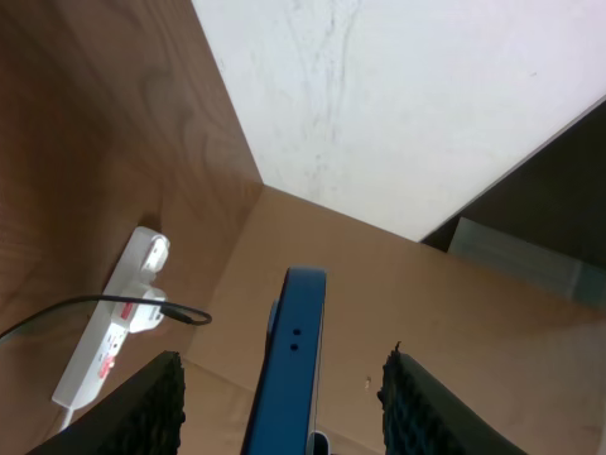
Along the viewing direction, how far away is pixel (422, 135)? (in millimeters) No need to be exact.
463 mm
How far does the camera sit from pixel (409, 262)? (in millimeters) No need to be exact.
841 mm
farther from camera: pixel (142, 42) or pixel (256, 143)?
Pixel (256, 143)
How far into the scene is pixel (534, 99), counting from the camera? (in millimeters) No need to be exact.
340 mm
